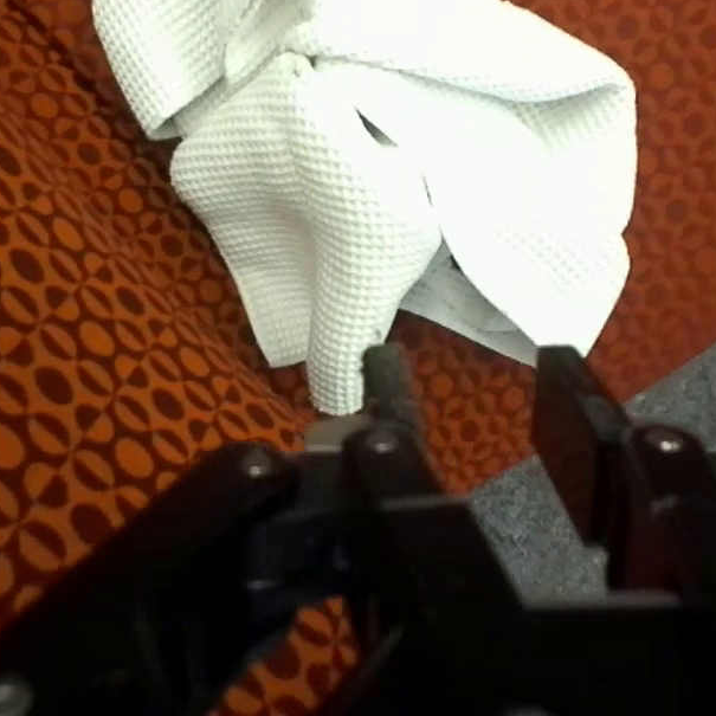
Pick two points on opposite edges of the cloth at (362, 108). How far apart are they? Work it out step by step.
Real size ≈ 18.9 cm
Edge pixels: (187, 203), (535, 16)
Size in pixels = √((535 − 187)² + (203 − 16)²) = 395 px
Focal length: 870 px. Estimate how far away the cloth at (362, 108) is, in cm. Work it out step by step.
Depth = focal length × real size ÷ size in pixels = 870 × 18.9 ÷ 395 = 41.6 cm
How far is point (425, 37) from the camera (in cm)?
38.2
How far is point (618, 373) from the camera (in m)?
0.46
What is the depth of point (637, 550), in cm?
11.8
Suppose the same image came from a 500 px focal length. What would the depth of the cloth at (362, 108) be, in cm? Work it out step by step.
Depth = focal length × real size ÷ size in pixels = 500 × 18.9 ÷ 395 = 23.9 cm
